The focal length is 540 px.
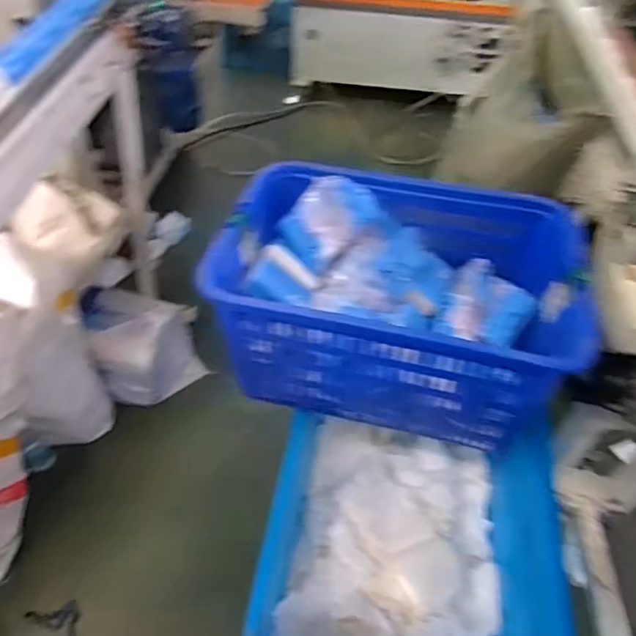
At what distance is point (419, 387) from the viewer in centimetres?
103.9

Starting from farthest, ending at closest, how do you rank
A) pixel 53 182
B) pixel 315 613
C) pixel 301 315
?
pixel 53 182 → pixel 315 613 → pixel 301 315

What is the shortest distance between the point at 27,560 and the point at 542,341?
4.602 ft

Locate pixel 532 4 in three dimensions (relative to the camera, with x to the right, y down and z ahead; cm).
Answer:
(87.2, -127.4, 219.0)

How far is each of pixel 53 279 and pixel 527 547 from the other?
4.382 feet

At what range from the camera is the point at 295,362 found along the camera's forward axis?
41.96 inches

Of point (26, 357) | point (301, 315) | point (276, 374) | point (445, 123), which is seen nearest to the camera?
point (301, 315)

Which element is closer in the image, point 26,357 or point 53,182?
point 26,357

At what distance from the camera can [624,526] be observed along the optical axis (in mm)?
1491

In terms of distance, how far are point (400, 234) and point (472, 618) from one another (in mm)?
888

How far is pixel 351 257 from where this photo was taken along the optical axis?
4.048 ft

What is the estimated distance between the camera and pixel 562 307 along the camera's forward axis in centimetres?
107.3

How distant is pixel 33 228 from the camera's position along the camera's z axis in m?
1.59

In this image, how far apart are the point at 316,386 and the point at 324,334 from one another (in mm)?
148

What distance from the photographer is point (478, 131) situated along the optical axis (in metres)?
2.01

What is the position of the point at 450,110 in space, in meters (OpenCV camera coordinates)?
(0.673, -1.051, 2.724)

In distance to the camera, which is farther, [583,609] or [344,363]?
[583,609]

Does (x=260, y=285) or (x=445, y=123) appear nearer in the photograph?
(x=260, y=285)

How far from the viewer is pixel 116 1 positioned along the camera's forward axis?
156.2cm

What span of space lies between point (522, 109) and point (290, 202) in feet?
3.44

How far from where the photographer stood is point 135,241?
6.824ft

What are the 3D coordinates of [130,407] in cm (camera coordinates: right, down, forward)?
(-62.0, 29.5, 178.2)

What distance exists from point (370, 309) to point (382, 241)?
18.9 cm
